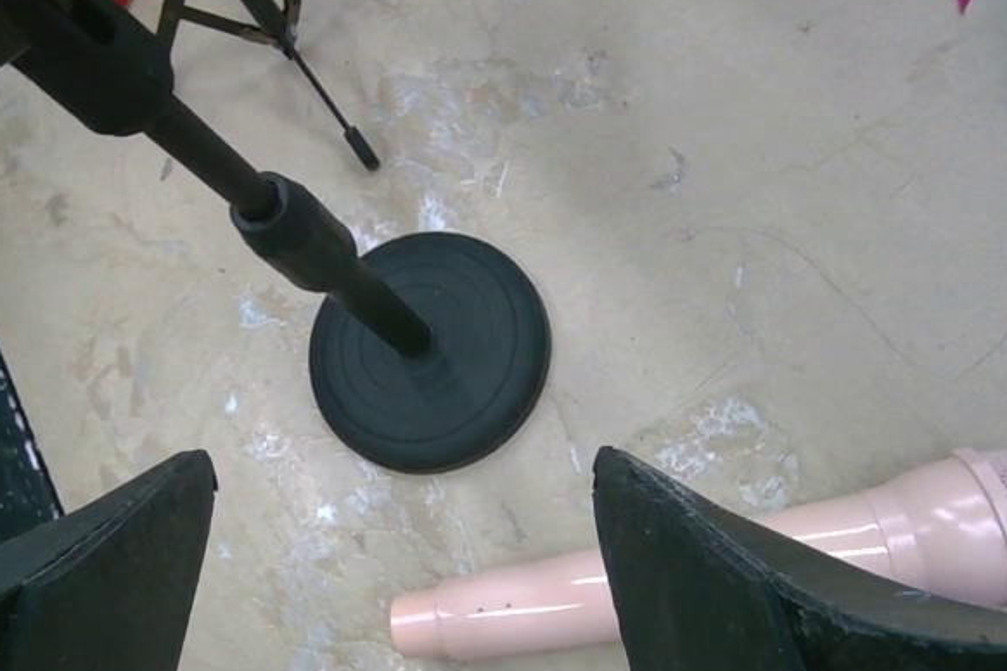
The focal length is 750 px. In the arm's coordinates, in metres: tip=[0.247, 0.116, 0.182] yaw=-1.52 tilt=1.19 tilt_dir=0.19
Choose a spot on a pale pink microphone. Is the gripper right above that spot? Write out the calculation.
Pale pink microphone: pixel (994, 528)
Going straight down, the gripper lands at: (528, 575)
Offset right in the image: about 0.140 m
Offset up in the image: about 0.006 m
Image right, in the arm's axes = (cos(yaw), sin(yaw)) = (cos(-1.52), sin(-1.52)) = (0.051, -0.999)
Image up, in the arm's axes = (-sin(yaw), cos(yaw)) = (0.999, 0.051)
Move = offset right * image right + offset up * image up = 0.140 * (0.051, -0.999) + 0.006 * (0.999, 0.051) = (0.013, -0.140) m
Target = tip + move = (0.247, 0.116) + (0.013, -0.140) = (0.260, -0.024) m
Length of the move = sqrt(0.013^2 + (-0.140)^2) = 0.141 m
Lined up (within 0.02 m)? 0.141 >= 0.02, so no
